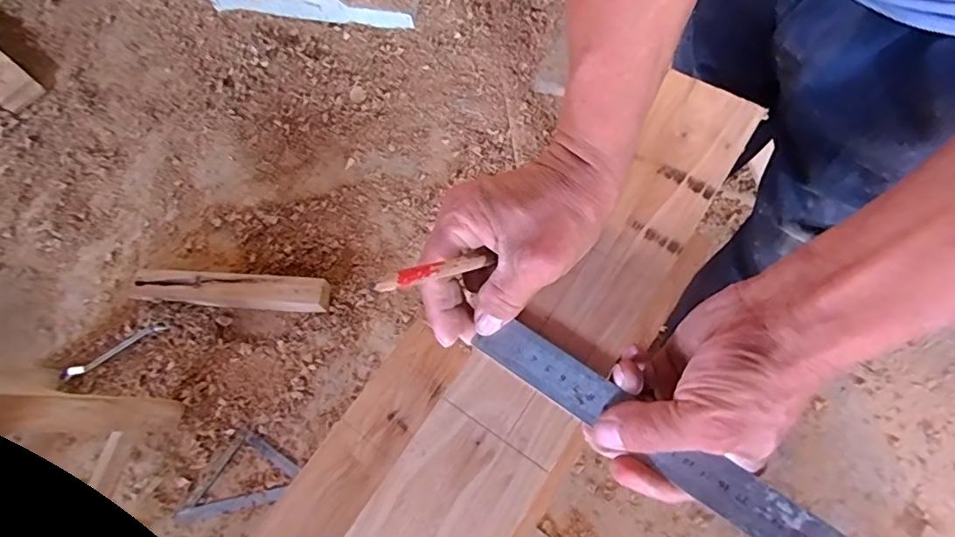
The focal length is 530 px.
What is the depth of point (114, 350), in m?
1.12
